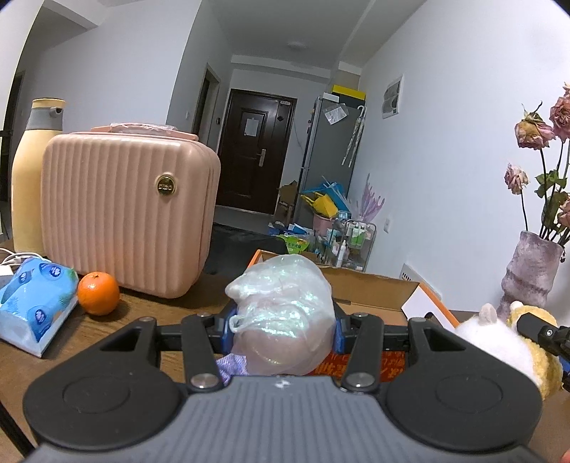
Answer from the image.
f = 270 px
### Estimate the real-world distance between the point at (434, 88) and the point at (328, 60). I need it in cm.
Approx. 279.1 centimetres

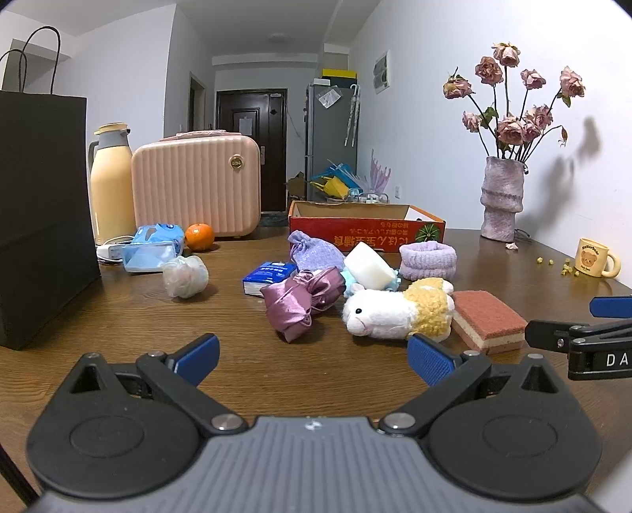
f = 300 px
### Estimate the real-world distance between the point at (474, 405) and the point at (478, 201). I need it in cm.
Approx. 132.7 centimetres

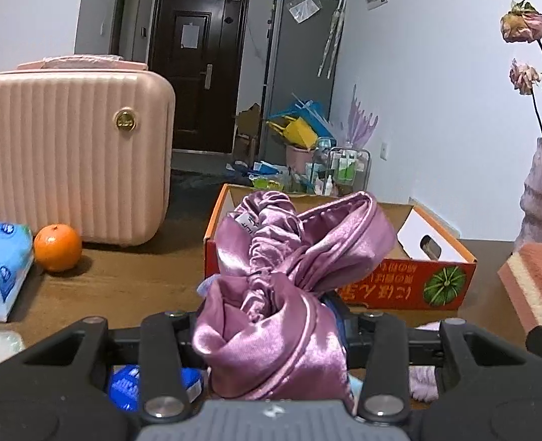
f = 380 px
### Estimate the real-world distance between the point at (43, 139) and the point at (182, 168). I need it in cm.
Approx. 378.1 centimetres

